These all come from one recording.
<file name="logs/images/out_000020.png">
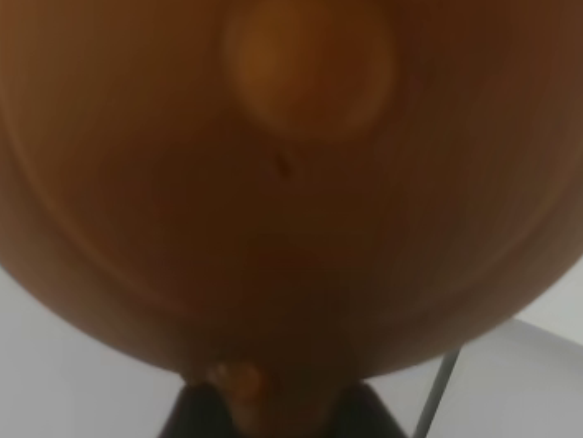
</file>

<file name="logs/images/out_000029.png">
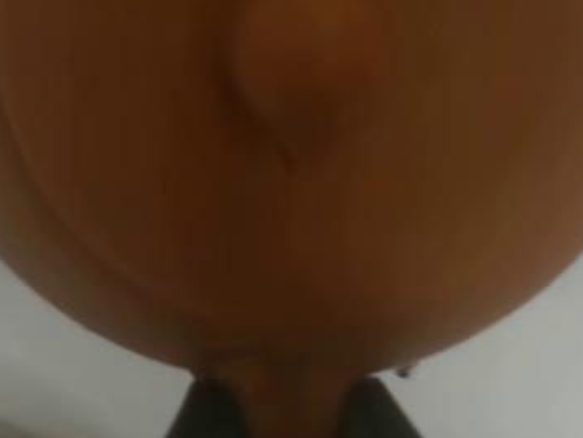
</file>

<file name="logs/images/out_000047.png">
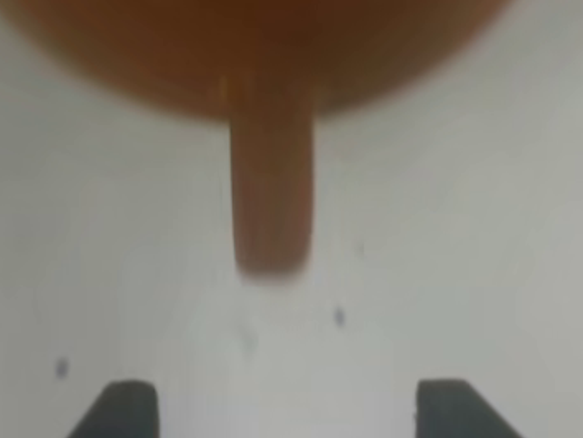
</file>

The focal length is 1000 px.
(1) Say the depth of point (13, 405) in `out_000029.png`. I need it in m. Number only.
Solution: 0.222
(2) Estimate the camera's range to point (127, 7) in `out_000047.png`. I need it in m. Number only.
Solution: 0.193
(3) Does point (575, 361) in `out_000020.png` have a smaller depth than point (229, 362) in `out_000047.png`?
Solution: no
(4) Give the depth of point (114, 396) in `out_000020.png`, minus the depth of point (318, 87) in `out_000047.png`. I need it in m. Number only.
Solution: 0.164
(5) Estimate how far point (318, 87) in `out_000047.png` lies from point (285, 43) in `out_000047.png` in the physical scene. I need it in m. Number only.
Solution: 0.011
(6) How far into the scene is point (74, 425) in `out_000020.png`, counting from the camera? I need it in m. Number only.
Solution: 0.367
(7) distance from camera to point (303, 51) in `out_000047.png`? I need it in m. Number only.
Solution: 0.197
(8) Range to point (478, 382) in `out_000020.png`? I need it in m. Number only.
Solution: 0.341
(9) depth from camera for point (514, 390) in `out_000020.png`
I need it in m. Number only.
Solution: 0.341
